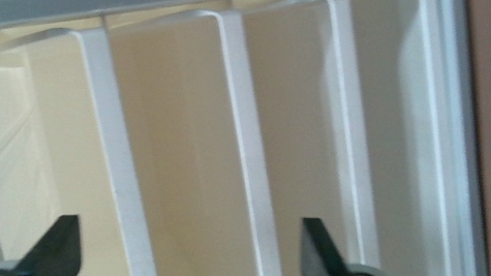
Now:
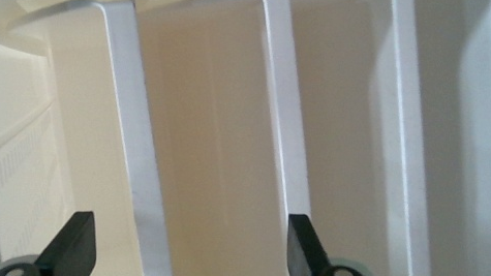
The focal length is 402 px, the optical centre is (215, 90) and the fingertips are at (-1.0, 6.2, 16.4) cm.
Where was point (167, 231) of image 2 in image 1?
[147, 226]
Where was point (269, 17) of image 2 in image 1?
[224, 32]
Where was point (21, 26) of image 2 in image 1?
[5, 50]
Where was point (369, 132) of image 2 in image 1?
[321, 124]
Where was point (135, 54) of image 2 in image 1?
[110, 73]
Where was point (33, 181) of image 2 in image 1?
[22, 186]
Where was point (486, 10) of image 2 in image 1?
[415, 12]
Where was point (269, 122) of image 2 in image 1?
[231, 123]
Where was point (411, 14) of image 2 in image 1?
[349, 22]
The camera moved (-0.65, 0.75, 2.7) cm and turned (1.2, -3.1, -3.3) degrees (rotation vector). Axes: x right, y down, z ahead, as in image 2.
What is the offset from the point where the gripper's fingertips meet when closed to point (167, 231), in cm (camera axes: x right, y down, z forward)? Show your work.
In image 1: (147, 226)
Lens distortion: small
Without the rotation = (147, 226) rotated by (-1.2, 3.1, 3.3) degrees = (161, 231)
Parallax in x = 161 - 167 = -6 px, too small to triangulate
Depth ≈ 16.2 cm
Right of the camera = (x - centre x) · depth / focal length = (167 - 215) · 16.2 / 402 = -1.9 cm
Down from the camera = (y - centre y) · depth / focal length = (231 - 90) · 16.2 / 402 = 5.7 cm
Offset = (right, down, depth) - fingertips = (-1.9, 5.7, 16.2) - (-1.0, 6.2, 16.4) = (-0.9, -0.5, -0.2) cm
Is that point where the fingertips would close? yes
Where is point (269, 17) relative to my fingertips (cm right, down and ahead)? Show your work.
In image 1: (224, 32)
Lens distortion: small
Without the rotation = (224, 32) rotated by (-1.2, 3.1, 3.3) degrees = (249, 42)
Parallax in y = 42 - 17 = 25 px
Pixels from centre = 42 - 90 = -48 px
Depth = (focal length · move down - pixels from centre · move ahead) / parallax = (402 · 0.75 - (-48) · 2.7) / 25 = (301.5 - (-129.6)) / 25 = 431.1 / 25 = 17.2 cm
Right of the camera = (x - centre x) · depth / focal length = (269 - 215) · 17.2 / 402 = 2.3 cm
Down from the camera = (y - centre y) · depth / focal length = (17 - 90) · 17.2 / 402 = -3.1 cm
Offset = (right, down, depth) - fingertips = (2.3, -3.1, 17.2) - (-1.0, 6.2, 16.4) = (3.3, -9.3, 0.8) cm
Is that point where the fingertips would close? no
